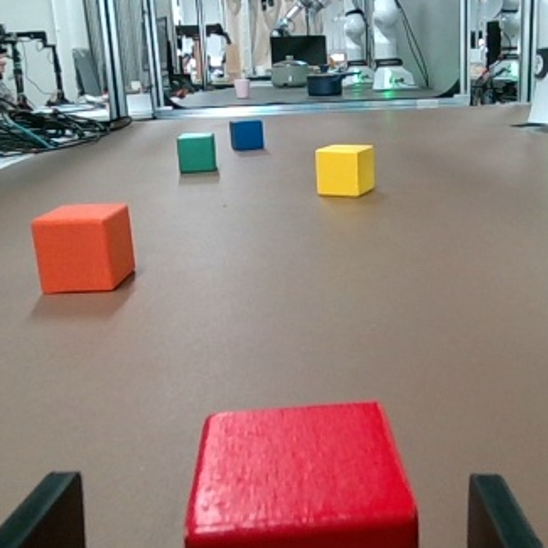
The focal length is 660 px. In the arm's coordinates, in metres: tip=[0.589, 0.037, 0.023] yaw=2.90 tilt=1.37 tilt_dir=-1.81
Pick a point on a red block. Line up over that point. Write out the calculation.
Red block: pixel (302, 518)
Spot straight below the gripper: (278, 488)
Gap right in the image ≈ 0.007 m
Gap up in the image ≈ -0.026 m
Image right, in the arm's axes = (cos(yaw), sin(yaw)) = (cos(2.90), sin(2.90)) = (-0.971, 0.239)
Image up, in the arm's axes = (-sin(yaw), cos(yaw)) = (-0.239, -0.971)
Move = gap right × image right + gap up × image up = 0.007 × (-0.971, 0.239) + (-0.026) × (-0.239, -0.971) = (-0.001, 0.027) m
New position = tip + move = (0.589, 0.037) + (-0.001, 0.027) = (0.588, 0.064) m
Length of the move = √((-0.001)² + 0.027²) = 0.027 m
Lined up to begin with (within 0.02 m)? 0.027 ≥ 0.02, so no
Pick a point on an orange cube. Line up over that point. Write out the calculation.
Orange cube: pixel (83, 247)
Spot straight below the gripper: (278, 488)
Gap right in the image ≈ -0.141 m
Gap up in the image ≈ 0.263 m
Image right, in the arm's axes = (cos(yaw), sin(yaw)) = (cos(2.90), sin(2.90)) = (-0.971, 0.239)
Image up, in the arm's axes = (-sin(yaw), cos(yaw)) = (-0.239, -0.971)
Move = gap right × image right + gap up × image up = -0.141 × (-0.971, 0.239) + 0.263 × (-0.239, -0.971) = (0.074, -0.289) m
New position = tip + move = (0.589, 0.037) + (0.074, -0.289) = (0.663, -0.252) m
Length of the move = √(0.074² + (-0.289)²) = 0.298 m
Lined up to begin with (within 0.02 m)? 0.298 ≥ 0.02, so no
